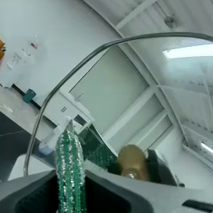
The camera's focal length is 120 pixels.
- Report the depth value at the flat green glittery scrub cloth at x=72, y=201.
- 0.07 m
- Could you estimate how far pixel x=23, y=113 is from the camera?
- 1.80 m
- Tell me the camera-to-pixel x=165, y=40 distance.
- 2.21 m
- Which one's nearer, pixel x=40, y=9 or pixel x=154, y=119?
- pixel x=40, y=9
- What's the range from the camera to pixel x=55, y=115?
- 2.30 m
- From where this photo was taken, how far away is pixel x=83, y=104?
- 3.02 m
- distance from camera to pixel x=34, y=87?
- 2.38 m
